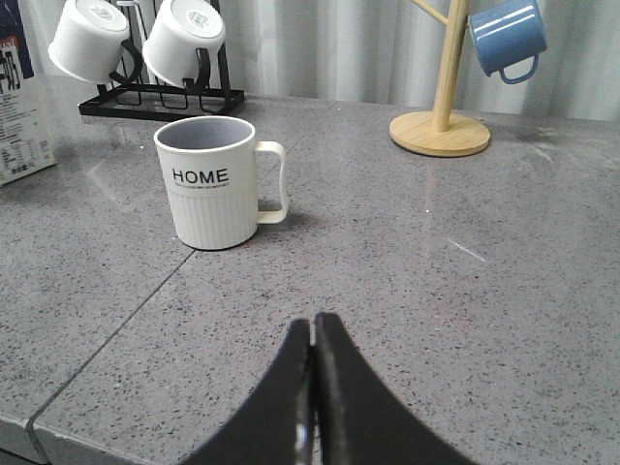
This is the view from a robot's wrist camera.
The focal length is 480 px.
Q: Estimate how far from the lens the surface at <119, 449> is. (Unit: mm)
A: Looks like 261 mm.
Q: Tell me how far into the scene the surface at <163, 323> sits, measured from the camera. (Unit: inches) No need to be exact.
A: Estimated at 13 in.
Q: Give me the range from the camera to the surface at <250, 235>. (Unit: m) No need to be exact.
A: Depth: 0.43 m.
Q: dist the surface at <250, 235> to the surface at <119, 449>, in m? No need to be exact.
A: ~0.21 m
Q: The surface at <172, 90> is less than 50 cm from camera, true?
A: No
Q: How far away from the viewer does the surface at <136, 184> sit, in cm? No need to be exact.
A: Approximately 53 cm.
